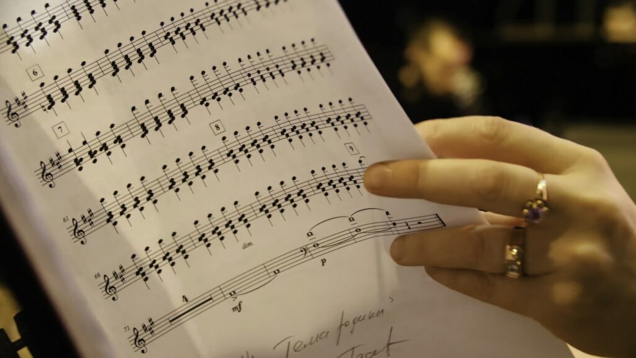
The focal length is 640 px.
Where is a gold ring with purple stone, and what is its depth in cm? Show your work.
Position in the image: (537, 204)
Edge pixels: (531, 223), (545, 176)
Span in pixels = sqrt((545 - 531)^2 + (223 - 176)^2) = 49 px
True span: about 2.1 cm
Distance from the camera = focal length * true span / span in pixels = 640 * 2.1 / 49 = 27.4 cm
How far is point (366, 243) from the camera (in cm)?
29.7
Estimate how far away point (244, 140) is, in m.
0.28
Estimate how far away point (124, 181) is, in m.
0.27
